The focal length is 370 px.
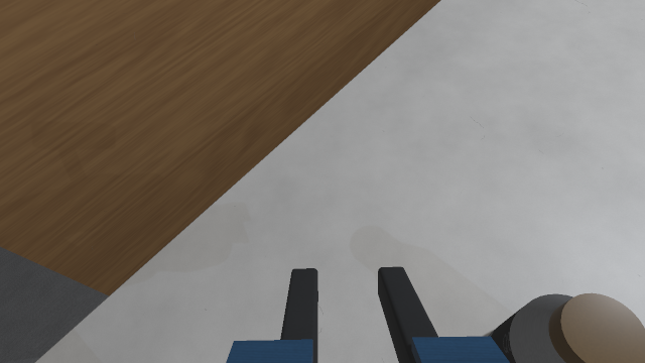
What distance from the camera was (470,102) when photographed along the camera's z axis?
1.125 feet

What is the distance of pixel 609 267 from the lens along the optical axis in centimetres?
24.8

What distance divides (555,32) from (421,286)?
309 mm

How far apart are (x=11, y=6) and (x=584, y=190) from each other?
535 mm

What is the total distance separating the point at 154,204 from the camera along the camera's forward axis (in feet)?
2.02

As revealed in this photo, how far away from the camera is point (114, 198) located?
0.55m

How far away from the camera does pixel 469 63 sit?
0.37 m

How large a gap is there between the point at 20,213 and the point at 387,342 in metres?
0.48

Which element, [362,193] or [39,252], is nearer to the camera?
[362,193]

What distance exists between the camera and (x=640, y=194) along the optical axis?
273 mm

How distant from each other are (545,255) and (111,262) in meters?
0.63

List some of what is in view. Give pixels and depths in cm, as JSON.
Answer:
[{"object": "bottle", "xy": [571, 331], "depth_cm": 14.4}]

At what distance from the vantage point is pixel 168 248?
0.30 m

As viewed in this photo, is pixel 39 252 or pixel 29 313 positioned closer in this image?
pixel 39 252

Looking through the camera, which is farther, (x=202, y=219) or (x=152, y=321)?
(x=202, y=219)

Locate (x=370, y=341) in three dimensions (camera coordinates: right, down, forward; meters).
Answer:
(0.032, 0.106, 0.243)

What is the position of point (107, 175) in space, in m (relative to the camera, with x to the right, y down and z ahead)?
(-0.308, -0.008, 0.524)

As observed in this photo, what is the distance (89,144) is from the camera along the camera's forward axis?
48.0 cm
